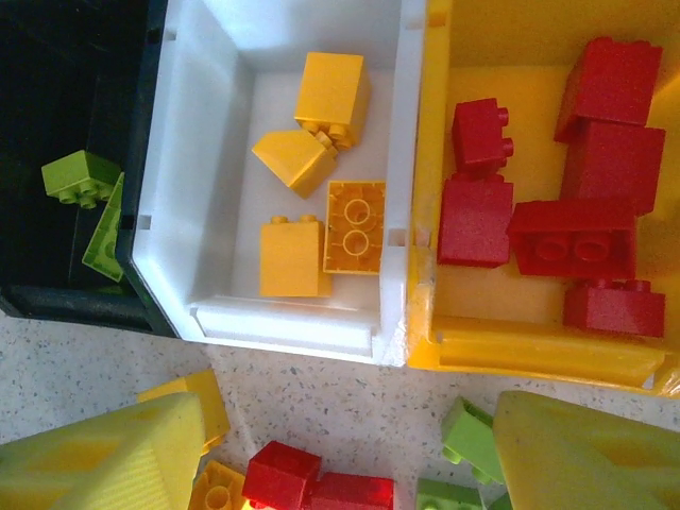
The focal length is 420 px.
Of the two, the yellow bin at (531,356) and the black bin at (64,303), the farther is the black bin.
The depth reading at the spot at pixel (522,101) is 23 cm.
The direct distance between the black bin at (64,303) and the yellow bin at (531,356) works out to 25 cm.
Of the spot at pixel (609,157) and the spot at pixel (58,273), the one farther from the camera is the spot at pixel (58,273).
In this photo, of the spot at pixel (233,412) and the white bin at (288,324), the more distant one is the spot at pixel (233,412).
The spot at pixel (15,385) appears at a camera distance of 28 cm.
